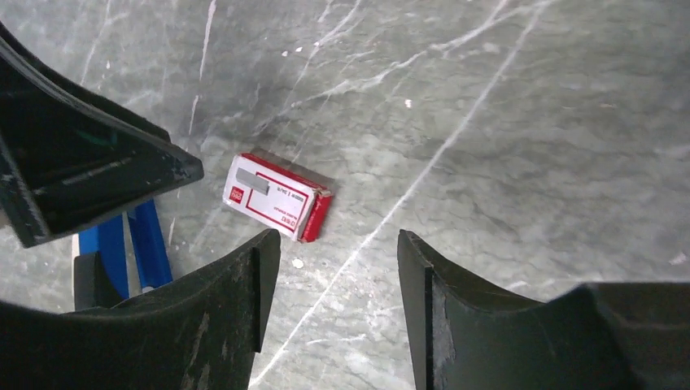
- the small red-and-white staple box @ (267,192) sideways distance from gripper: 5.1 cm left.
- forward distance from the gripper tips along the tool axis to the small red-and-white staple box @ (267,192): 7.0 cm.
